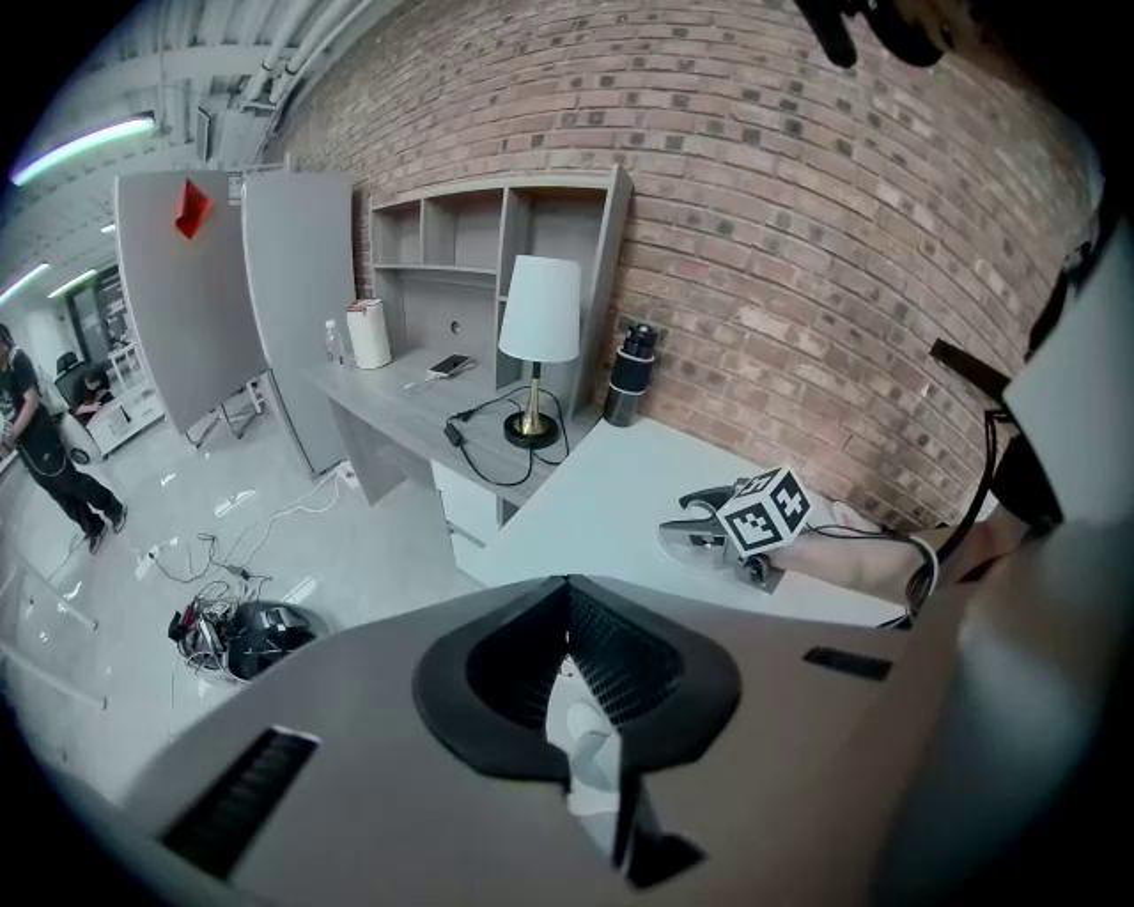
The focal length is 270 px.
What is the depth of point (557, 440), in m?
0.640
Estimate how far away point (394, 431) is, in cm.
58.1
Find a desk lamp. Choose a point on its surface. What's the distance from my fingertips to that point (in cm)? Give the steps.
Where the fingertips would meet: pixel (584, 573), depth ≈ 11.0 cm
Desk lamp: pixel (541, 316), depth ≈ 43.2 cm
Ahead = object depth − fingertip depth = 43.2 − 11.0 = 32.2 cm
Right of the fingertips ≈ -5.0 cm
Down from the fingertips ≈ -28.4 cm
Total distance = √(ahead² + right² + down²) = √(32.2² + (-5.0)² + (-28.4)²) = 43.2 cm
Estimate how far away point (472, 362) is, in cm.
91.5
